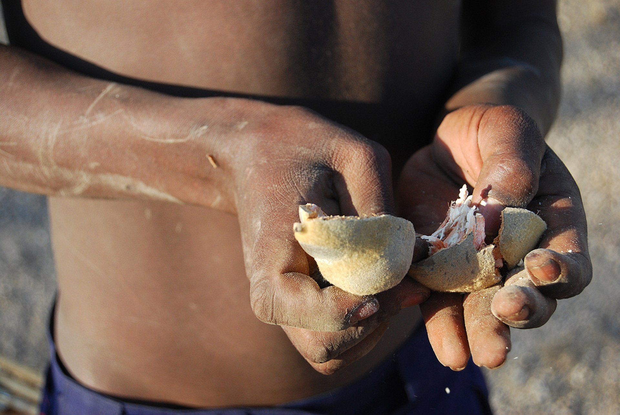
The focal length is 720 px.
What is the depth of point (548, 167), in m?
0.334
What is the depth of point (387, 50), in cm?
37.8
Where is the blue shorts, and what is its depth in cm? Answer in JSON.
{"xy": [357, 398], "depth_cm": 39.5}
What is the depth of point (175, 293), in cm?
38.3
